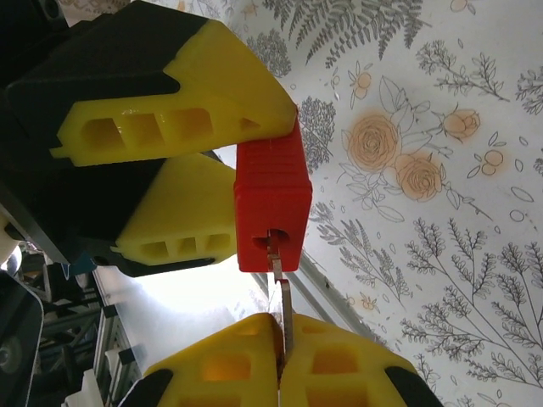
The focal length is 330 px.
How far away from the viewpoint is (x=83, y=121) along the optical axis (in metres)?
0.082

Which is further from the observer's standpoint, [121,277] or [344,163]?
[121,277]

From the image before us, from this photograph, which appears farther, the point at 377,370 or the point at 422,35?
the point at 422,35

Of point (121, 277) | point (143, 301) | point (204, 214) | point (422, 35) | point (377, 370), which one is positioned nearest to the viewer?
point (377, 370)

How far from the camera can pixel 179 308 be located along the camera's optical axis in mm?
492

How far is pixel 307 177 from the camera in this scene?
0.088 m

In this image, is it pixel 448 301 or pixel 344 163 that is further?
pixel 344 163

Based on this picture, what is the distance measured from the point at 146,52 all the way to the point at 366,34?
187mm

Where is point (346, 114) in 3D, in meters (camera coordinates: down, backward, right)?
(-0.065, -0.242, 0.053)

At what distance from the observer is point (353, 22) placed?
231mm

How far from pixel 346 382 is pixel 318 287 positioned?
8.83 inches

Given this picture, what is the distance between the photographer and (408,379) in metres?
0.059

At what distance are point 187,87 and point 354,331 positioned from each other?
23.1 centimetres

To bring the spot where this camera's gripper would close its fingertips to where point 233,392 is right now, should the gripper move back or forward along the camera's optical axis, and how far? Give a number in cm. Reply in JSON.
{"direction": "back", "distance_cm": 3.4}

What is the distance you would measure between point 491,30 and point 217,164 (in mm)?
158

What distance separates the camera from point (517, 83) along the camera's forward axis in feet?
0.541

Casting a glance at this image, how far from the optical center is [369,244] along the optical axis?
23.8 cm

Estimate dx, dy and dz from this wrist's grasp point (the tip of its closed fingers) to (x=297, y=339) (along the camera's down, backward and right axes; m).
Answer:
(-0.005, 0.019, 0.004)

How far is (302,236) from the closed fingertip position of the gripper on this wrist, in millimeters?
27

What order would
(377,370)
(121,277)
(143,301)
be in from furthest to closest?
(121,277) > (143,301) > (377,370)

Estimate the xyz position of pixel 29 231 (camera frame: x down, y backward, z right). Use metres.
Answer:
(0.010, -0.112, -0.084)

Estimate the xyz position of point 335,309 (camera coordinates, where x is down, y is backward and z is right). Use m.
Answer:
(0.085, -0.267, 0.050)

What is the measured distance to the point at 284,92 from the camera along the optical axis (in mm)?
101

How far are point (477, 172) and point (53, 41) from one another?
201mm

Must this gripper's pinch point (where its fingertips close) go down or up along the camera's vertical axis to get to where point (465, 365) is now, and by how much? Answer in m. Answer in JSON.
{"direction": "down", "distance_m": 0.061}

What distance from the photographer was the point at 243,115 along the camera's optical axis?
0.297 ft

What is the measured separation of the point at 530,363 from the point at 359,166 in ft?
0.486
